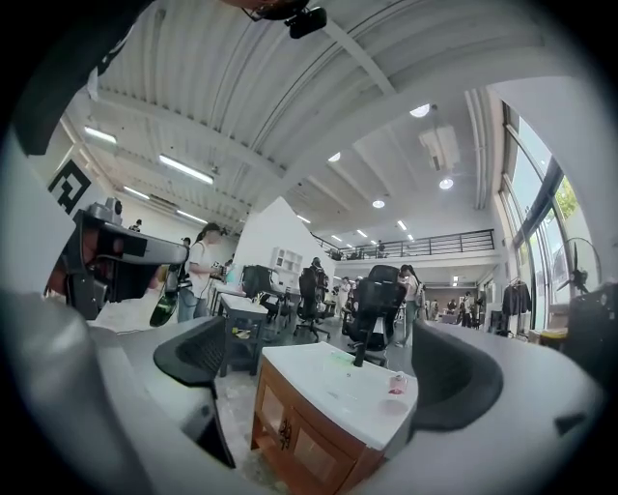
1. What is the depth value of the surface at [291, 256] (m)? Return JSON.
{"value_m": 5.07}
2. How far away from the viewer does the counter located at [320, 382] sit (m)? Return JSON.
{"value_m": 0.45}
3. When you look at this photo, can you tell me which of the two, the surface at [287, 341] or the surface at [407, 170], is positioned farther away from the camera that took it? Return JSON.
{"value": "surface at [407, 170]"}
